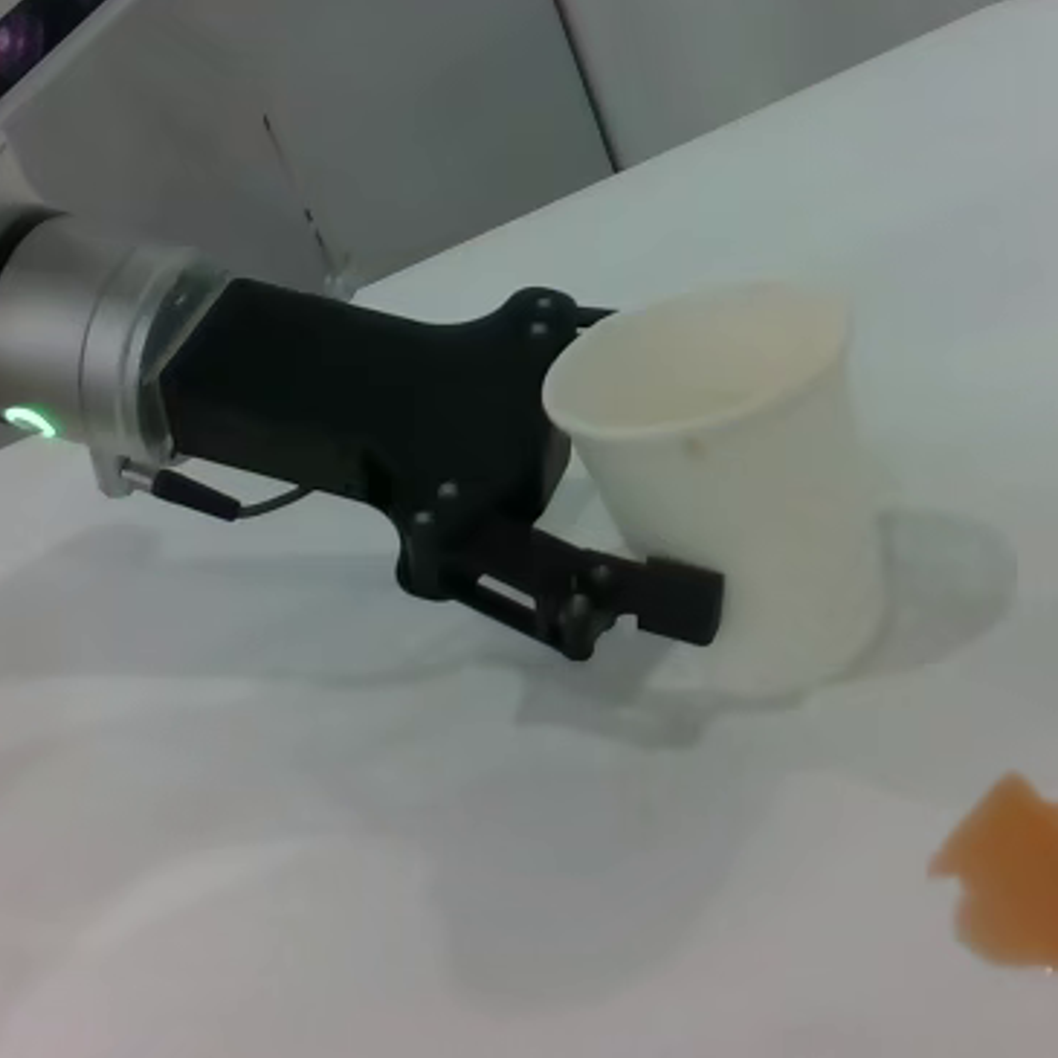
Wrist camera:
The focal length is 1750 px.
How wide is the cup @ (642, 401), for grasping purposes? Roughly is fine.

6 centimetres

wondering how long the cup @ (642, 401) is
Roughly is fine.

10 centimetres

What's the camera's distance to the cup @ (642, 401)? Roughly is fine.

42 centimetres

